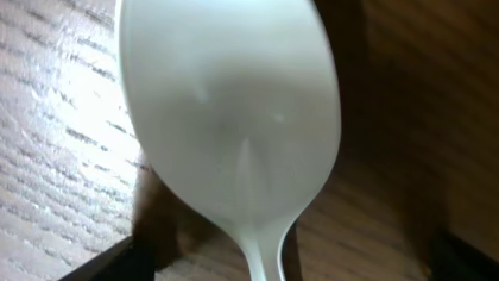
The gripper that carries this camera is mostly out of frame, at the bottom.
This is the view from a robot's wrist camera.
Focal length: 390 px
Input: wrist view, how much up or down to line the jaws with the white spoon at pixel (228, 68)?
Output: Up by 0.051 m.
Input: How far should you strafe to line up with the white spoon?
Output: Left by 0.010 m.
